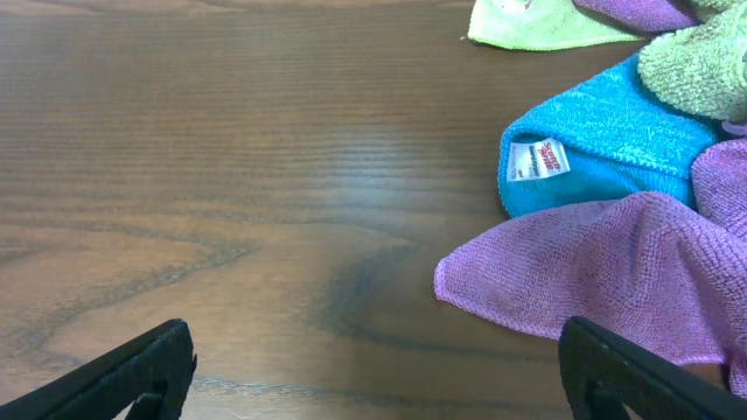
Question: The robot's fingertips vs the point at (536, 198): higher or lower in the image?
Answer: lower

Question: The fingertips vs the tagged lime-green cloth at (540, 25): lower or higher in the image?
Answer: lower

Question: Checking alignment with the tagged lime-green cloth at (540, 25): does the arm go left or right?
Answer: right

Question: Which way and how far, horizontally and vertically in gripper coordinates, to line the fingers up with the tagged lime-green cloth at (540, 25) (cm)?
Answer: right 11cm, up 8cm

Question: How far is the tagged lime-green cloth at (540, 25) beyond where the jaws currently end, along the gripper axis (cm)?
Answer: 19cm

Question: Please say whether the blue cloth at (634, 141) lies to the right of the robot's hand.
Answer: yep

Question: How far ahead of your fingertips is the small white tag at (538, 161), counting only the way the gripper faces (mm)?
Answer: 120mm

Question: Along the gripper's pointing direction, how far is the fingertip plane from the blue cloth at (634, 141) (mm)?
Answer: 106mm

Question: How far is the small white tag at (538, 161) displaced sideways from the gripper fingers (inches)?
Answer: right 3in

